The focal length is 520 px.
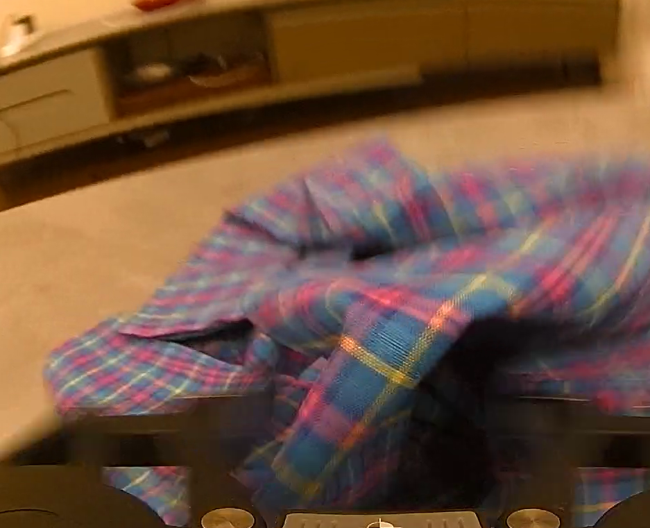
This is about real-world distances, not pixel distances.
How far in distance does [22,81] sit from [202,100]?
539 millimetres

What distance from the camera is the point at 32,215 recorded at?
17.16 inches

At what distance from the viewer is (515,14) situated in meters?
1.341

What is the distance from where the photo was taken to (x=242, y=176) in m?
0.427

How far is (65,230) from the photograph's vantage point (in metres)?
0.404

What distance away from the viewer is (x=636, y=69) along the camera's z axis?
1.463m

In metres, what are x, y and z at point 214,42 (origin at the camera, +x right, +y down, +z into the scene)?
(-0.353, -0.673, 1.490)

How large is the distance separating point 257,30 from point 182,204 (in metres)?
1.263

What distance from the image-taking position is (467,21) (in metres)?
1.341

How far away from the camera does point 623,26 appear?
1422 millimetres

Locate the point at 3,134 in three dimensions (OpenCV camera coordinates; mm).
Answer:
(-956, -373, 1299)

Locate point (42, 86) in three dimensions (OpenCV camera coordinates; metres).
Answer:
(-0.798, -0.487, 1.251)

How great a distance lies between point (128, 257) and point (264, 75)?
115.7 cm

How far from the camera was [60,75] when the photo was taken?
1.246 metres

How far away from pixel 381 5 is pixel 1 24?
124.5 cm

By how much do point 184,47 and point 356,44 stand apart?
542mm

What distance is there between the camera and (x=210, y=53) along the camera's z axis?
150.4cm
